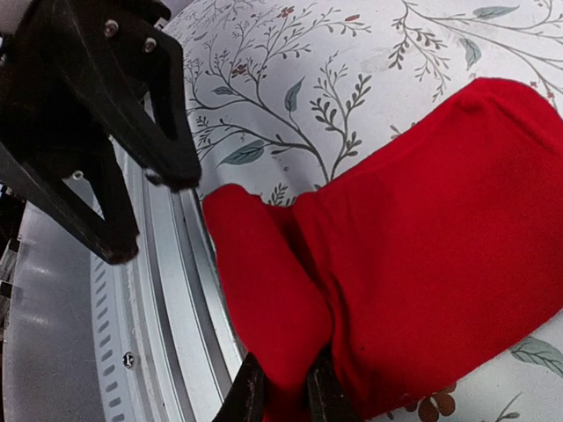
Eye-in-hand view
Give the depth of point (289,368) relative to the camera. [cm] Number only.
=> 7.7
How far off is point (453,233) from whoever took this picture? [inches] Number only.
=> 3.4
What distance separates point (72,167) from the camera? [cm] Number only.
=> 11.4
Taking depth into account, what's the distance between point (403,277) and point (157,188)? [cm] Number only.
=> 18.0
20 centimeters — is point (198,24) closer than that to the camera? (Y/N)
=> N
